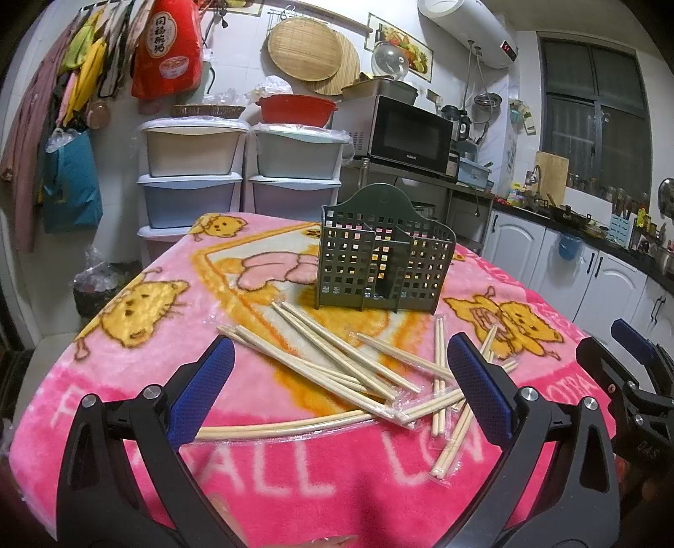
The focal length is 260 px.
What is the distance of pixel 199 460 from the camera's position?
0.391 ft

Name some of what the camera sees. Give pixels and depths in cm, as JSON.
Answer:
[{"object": "empty green holder", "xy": [386, 257], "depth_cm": 33.9}, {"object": "pink blanket", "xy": [295, 476], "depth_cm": 12.6}]

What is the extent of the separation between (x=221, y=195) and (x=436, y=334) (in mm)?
735

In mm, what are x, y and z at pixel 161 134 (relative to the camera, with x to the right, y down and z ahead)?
(-503, -389, 551)

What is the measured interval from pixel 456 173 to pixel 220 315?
1329mm

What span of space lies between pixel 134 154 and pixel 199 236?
0.641 meters

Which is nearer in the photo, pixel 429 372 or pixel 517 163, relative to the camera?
pixel 429 372

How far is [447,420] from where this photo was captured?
0.579 feet

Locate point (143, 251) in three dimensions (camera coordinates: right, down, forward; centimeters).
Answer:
(-63.5, -5.7, 68.1)

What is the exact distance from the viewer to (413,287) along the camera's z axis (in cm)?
33.8

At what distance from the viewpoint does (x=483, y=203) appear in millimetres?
1573

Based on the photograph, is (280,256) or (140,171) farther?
(140,171)

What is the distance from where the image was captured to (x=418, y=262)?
0.330 metres

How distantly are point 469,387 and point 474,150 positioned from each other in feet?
6.119

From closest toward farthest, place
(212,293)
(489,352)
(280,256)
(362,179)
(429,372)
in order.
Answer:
(429,372) < (489,352) < (212,293) < (280,256) < (362,179)

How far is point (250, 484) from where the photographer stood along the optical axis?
0.115 m

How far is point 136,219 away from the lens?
82.8 centimetres

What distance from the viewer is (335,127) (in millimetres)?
1087
